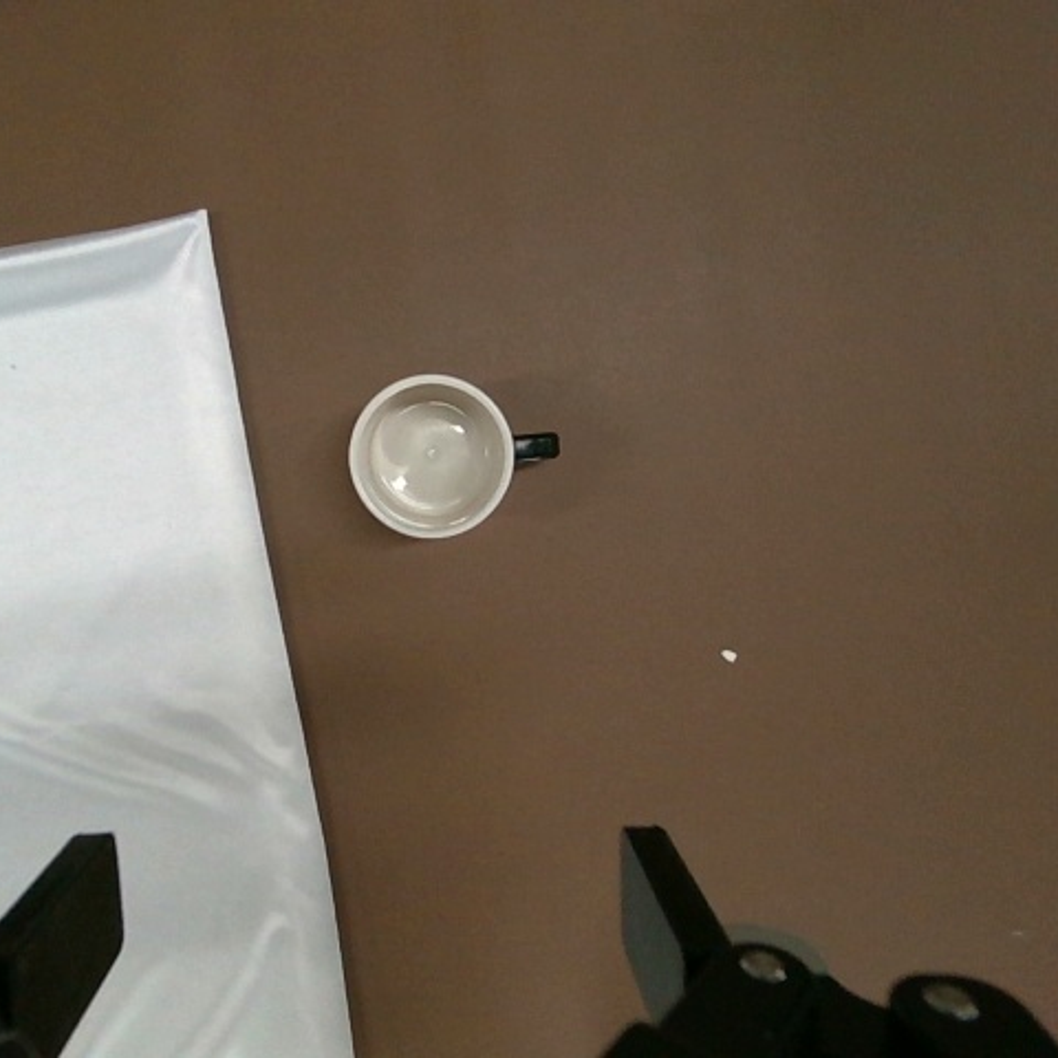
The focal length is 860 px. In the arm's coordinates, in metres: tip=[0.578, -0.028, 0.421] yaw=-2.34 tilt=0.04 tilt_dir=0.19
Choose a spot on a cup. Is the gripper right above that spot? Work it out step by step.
Cup: at (435, 452)
Going straight down, the gripper lands at: (428, 563)
Error right in the picture ≈ 0.005 m
Error up in the picture ≈ 0.075 m
Picture right, in the arm's axes = (cos(yaw), sin(yaw)) = (cos(-2.34), sin(-2.34)) = (-0.696, -0.718)
Picture up, in the arm's axes = (-sin(yaw), cos(yaw)) = (0.718, -0.696)
Move = error right × picture right + error up × picture up = 0.005 × (-0.696, -0.718) + 0.075 × (0.718, -0.696) = (0.050, -0.056) m
Goal = tip + move = (0.578, -0.028) + (0.050, -0.056) = (0.628, -0.084) m
Distance to move = √(0.050² + (-0.056)²) = 0.075 m
Lined up (within 0.02 m)? 0.075 ≥ 0.02, so no
